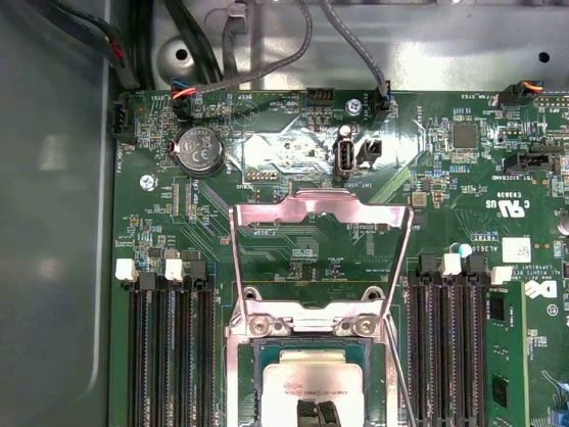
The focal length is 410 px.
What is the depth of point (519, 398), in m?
0.151
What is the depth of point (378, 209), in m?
0.133
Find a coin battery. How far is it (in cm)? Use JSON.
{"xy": [199, 150], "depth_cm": 18.1}
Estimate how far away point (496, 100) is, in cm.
18.9
